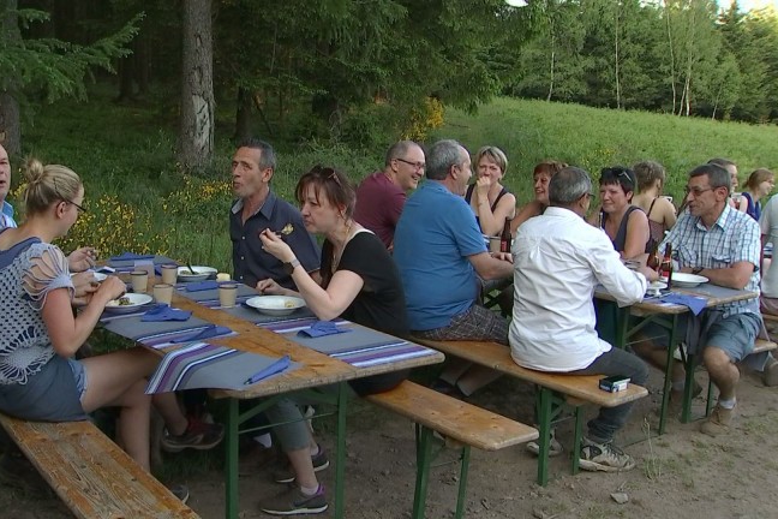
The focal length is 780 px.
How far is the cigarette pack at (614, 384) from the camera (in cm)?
399.1
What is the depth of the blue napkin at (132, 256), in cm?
537.5
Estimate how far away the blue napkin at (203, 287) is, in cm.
455.1
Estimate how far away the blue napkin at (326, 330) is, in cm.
363.5
